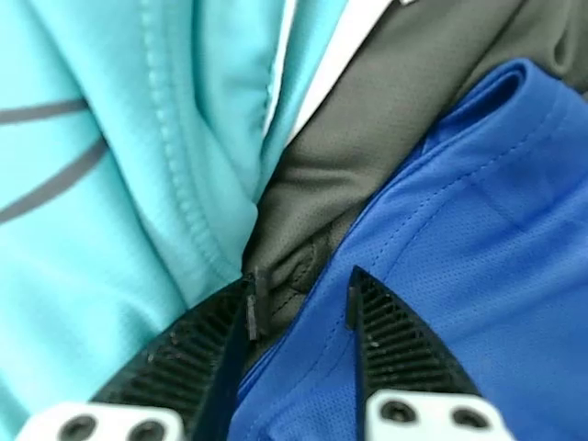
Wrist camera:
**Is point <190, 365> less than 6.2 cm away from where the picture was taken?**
No.

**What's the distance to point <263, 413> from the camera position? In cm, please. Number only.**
14.4

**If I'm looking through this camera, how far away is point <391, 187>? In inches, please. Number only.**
4.8

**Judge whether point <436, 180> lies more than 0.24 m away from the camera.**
No.

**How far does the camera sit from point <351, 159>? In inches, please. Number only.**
4.7

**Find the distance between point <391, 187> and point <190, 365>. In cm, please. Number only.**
7.3

